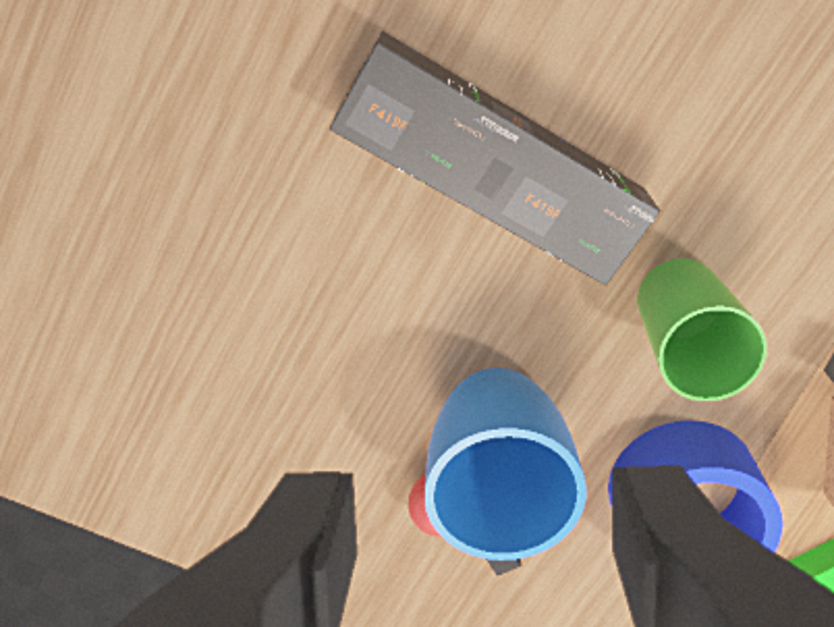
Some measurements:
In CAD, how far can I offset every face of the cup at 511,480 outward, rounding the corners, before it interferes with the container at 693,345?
61 millimeters
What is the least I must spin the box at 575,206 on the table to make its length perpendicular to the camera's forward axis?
30 deg
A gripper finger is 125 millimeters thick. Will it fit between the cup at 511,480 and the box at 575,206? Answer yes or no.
no
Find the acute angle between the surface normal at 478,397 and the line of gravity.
84 deg
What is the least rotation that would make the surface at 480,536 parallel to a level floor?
89 deg
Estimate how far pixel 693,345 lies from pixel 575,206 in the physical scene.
124 millimeters
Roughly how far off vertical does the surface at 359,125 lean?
90 deg
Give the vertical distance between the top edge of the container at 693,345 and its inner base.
61 millimeters
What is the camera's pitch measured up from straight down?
27 deg
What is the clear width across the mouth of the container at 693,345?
52 millimeters
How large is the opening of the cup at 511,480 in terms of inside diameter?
77 millimeters
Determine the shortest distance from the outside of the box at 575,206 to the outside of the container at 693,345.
30 millimeters
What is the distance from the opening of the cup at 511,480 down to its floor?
82 millimeters
